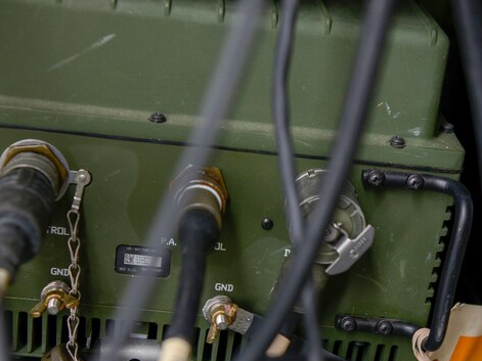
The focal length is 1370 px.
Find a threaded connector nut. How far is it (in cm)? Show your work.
Location: (31, 161)
Edges: (4, 149), (69, 174)
Size in the image = √((69 − 4)² + (174 − 149)²) = 70 px
True size ≈ 3.5 cm
Depth = focal length × true size / size in the image = 1370 × 3.5 / 70 = 68.5 cm
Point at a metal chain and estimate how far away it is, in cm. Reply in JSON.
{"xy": [75, 266], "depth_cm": 73.7}
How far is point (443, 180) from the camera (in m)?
0.717
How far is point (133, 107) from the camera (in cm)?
71.2
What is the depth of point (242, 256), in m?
0.742
